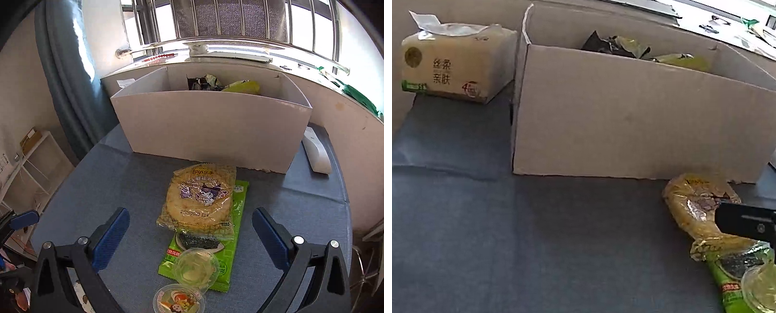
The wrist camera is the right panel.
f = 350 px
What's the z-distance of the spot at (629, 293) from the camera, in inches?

8.9

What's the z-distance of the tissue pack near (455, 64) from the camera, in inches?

15.7

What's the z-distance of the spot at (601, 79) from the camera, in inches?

11.0

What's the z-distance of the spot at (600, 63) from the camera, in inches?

10.7

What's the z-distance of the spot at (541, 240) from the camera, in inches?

10.0

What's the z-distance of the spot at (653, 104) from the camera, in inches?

11.8

